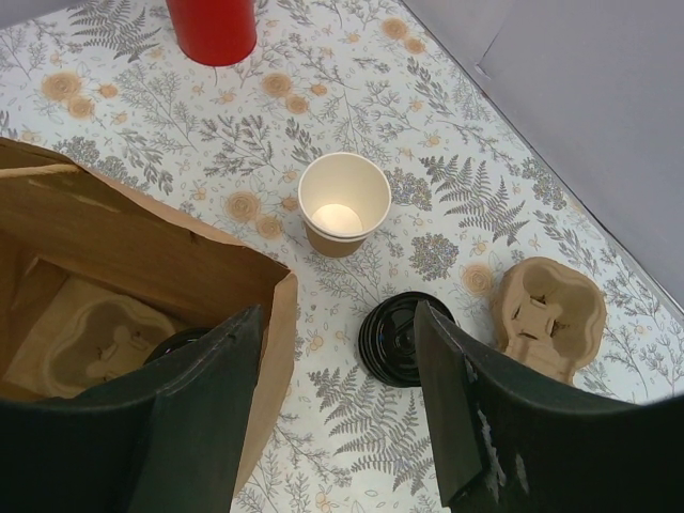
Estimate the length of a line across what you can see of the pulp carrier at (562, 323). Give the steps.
Real size ~ 11.3 cm
Edge pixels: (496, 290), (601, 343)
Size in pixels = sqrt((601 - 496)**2 + (343 - 290)**2) = 118 px
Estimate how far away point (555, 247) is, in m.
0.519
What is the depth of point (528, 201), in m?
0.536
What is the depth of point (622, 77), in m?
0.445
